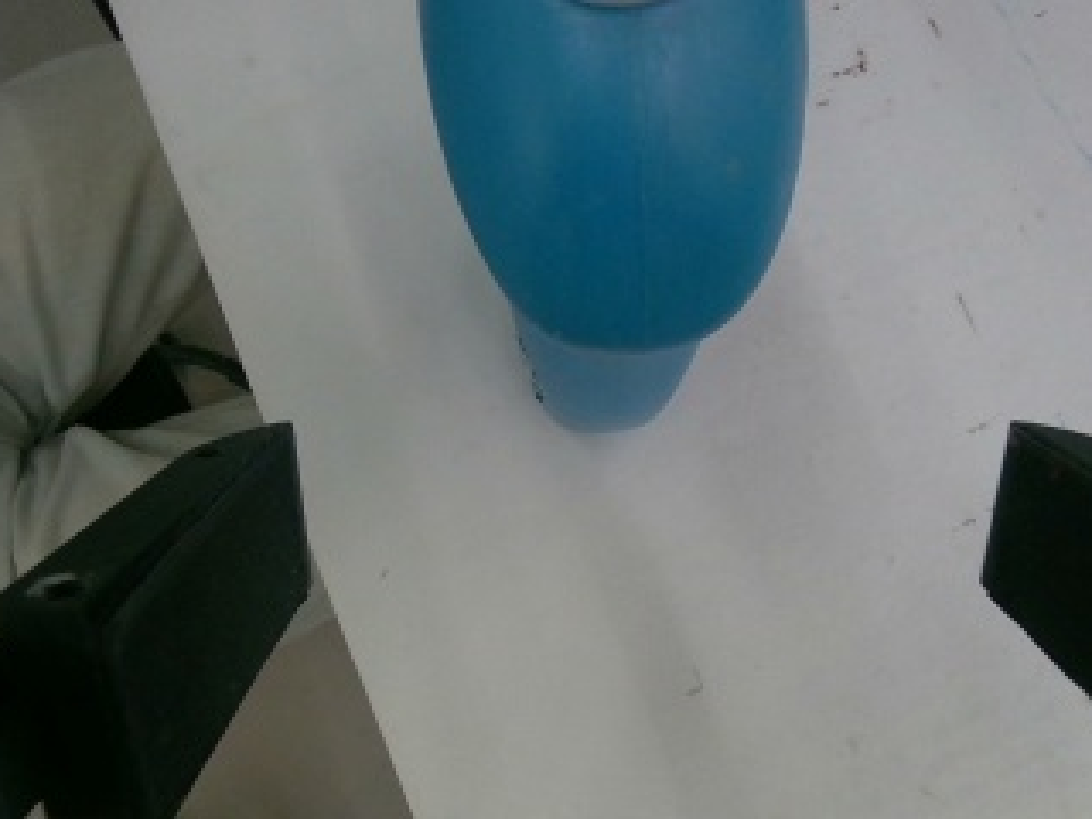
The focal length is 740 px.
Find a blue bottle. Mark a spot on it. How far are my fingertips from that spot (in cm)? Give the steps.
Where the fingertips would meet: at (633, 465), depth ≈ 11.2 cm
Blue bottle: at (619, 104), depth ≈ 9.2 cm
Ahead = object depth - fingertip depth = 9.2 - 11.2 = -2.0 cm
Right of the fingertips ≈ -0.3 cm
Down from the fingertips ≈ -4.6 cm
Straight-line distance = sqrt(ahead^2 + right^2 + down^2) = sqrt((-2.0)^2 + (-0.3)^2 + (-4.6)^2) = 5.0 cm
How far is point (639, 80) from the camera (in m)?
0.091
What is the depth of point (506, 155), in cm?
9.6
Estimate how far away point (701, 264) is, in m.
0.103
